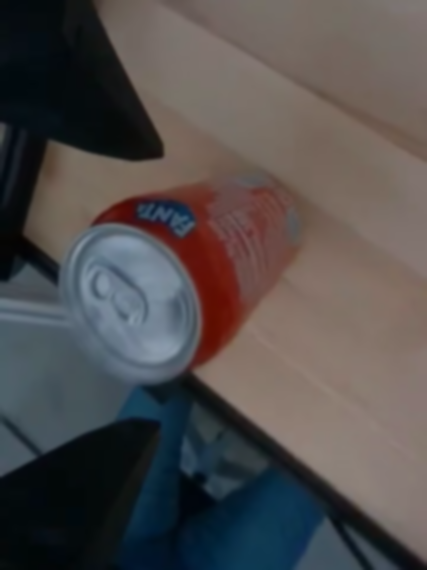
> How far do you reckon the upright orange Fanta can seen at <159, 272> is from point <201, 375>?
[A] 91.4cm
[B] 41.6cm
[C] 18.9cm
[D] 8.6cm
C
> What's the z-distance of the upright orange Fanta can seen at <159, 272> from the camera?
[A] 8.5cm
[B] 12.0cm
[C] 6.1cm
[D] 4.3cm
B
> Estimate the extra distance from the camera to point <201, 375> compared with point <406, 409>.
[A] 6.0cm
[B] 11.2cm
A
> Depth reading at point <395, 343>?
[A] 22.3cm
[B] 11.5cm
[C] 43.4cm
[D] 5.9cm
A
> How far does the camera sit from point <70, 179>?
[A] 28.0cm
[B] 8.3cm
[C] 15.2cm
A
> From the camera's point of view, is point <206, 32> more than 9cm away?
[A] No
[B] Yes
B
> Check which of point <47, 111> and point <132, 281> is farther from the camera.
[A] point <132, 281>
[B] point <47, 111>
A
